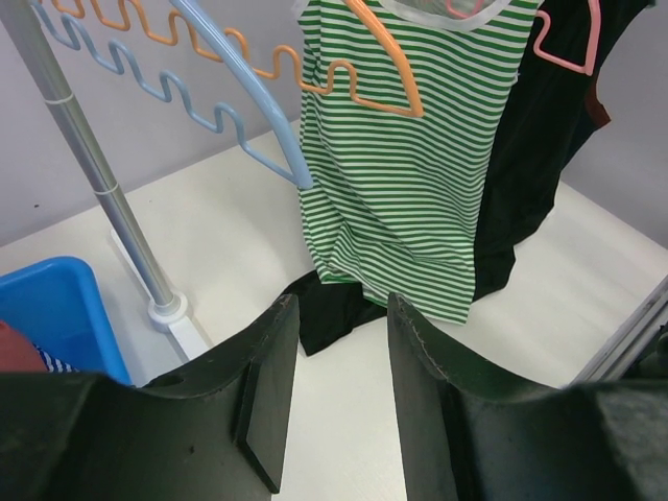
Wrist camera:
camera depth of the point at [124, 225] ... 42.2 centimeters
the point at [116, 124]–the point at [318, 446] distance ... 57.3 centimeters
distance camera to the point at [116, 124] ... 64.8 centimeters
estimated 3D distance, the point at [303, 317] to the point at [377, 418] ... 15.9 centimeters
the point at [318, 446] depth from viewpoint ... 49.3 centimeters
the point at [303, 317] distance from lens ... 54.5 centimeters
the point at [125, 89] z distance from camera ... 62.2 centimeters
